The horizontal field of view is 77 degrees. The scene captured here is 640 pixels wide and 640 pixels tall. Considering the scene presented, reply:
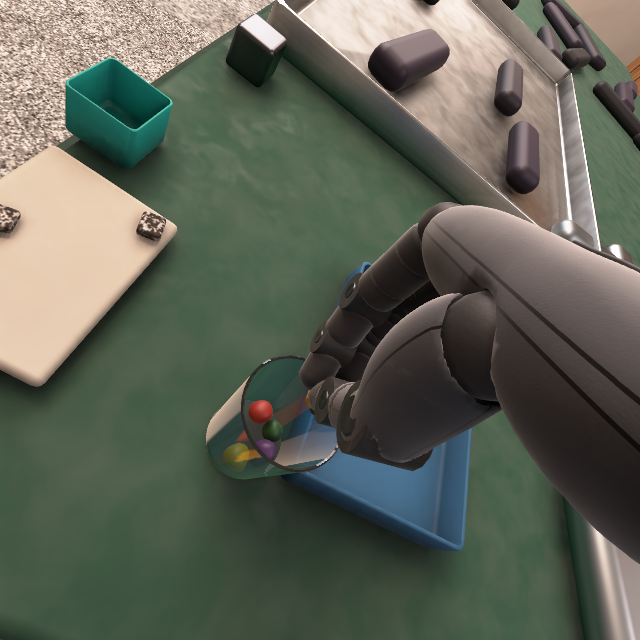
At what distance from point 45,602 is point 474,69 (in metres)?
1.124

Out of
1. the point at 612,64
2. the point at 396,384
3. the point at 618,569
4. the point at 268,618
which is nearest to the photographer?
the point at 396,384

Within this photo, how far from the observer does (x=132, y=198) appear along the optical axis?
1.048ft

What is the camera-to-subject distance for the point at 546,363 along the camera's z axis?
0.064 metres

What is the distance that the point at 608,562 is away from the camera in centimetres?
38.7

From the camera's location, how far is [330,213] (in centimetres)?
46.1

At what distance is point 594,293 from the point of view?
66 mm

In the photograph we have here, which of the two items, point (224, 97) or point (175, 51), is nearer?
point (224, 97)

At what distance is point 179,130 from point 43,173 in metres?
0.149

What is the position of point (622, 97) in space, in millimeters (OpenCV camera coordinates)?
(1207, -887, 1590)

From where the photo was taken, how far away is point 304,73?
55.2 cm

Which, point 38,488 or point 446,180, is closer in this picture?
point 38,488

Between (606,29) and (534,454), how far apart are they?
4.735 meters

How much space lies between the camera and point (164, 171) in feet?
1.209

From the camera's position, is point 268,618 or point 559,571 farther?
point 559,571

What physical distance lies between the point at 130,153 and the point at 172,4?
6.793ft

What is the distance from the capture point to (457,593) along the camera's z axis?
0.337 metres

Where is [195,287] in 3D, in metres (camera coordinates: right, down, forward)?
(-0.104, -0.027, 0.334)

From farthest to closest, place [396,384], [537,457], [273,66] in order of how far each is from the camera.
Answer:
[273,66]
[396,384]
[537,457]

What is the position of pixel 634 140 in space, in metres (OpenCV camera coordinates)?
(1.172, -0.669, 1.485)

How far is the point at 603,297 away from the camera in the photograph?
2.53 inches

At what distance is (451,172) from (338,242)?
0.853ft

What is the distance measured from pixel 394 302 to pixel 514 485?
1.223 ft
